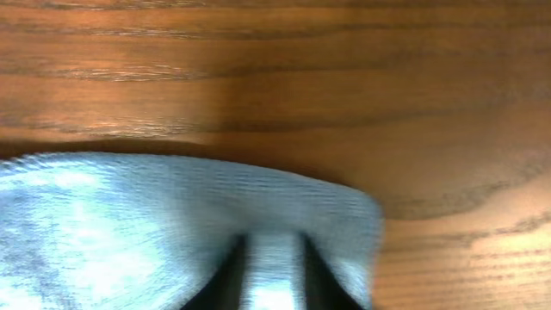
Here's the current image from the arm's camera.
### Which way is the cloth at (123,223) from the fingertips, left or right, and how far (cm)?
left 4.7 centimetres

